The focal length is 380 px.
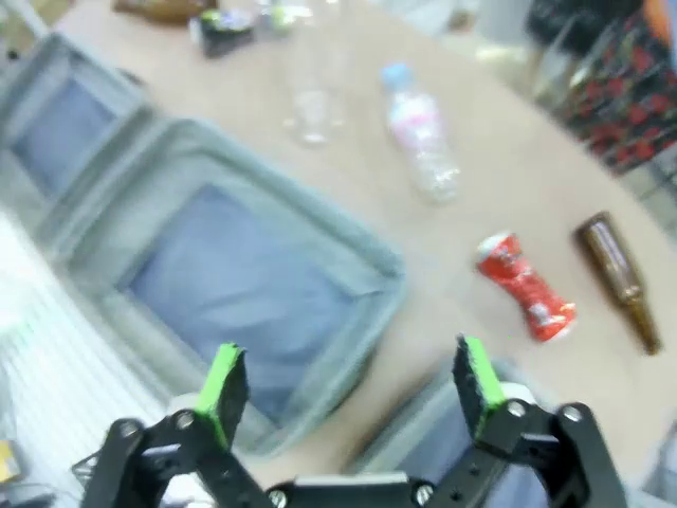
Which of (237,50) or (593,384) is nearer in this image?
(593,384)

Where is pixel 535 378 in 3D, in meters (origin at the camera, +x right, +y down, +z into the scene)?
(0.222, 0.131, 0.385)

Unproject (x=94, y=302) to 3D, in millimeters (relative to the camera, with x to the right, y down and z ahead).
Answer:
(-239, 39, 324)

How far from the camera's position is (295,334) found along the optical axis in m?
0.398

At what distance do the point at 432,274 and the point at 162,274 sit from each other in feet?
0.996

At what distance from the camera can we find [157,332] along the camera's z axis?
0.381 meters

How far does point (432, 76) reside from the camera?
0.464 metres

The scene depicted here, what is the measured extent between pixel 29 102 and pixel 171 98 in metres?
0.298

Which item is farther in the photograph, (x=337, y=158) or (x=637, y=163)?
(x=637, y=163)

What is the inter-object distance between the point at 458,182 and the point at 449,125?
3.09 inches

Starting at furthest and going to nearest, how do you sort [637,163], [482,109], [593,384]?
[637,163] > [482,109] > [593,384]

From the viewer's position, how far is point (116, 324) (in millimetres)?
335

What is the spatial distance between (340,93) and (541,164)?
27.3 cm

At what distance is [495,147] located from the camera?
1.450 ft

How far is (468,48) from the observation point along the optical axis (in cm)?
137.2

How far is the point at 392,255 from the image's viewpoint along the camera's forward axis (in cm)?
32.7

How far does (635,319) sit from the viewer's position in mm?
372

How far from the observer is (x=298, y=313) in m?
0.402

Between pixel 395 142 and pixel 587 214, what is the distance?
266 mm

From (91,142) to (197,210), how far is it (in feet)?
0.719

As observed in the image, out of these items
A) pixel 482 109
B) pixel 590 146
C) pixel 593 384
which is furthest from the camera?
pixel 590 146

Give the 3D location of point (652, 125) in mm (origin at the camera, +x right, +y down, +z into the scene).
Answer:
(775, -339, 687)

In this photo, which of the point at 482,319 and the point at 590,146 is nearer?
the point at 482,319
